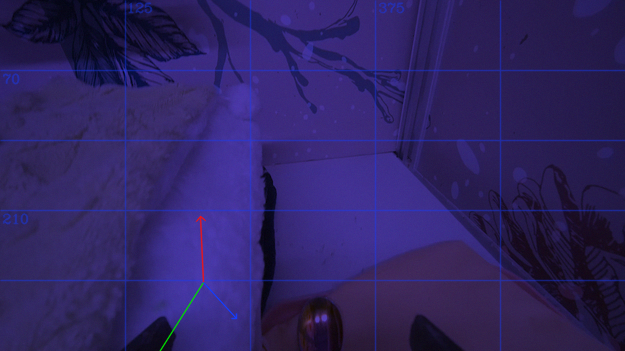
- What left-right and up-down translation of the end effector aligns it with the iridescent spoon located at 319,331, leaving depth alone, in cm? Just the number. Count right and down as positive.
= 2.6, 9.8
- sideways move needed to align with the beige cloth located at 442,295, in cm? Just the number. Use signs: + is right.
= 14.7
